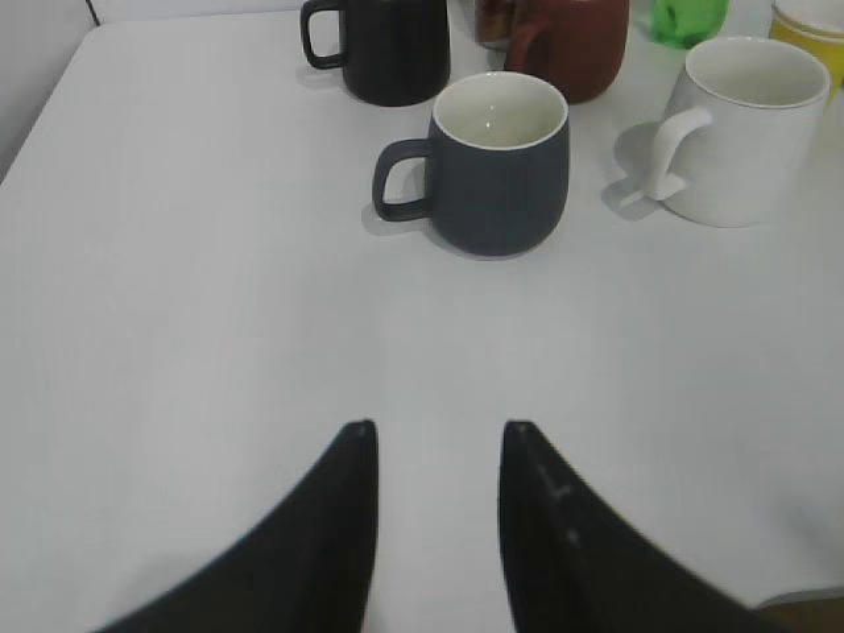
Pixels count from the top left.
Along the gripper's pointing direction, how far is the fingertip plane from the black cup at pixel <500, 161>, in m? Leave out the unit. 0.252
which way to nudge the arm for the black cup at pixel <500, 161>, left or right right
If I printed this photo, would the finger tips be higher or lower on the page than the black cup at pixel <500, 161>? lower
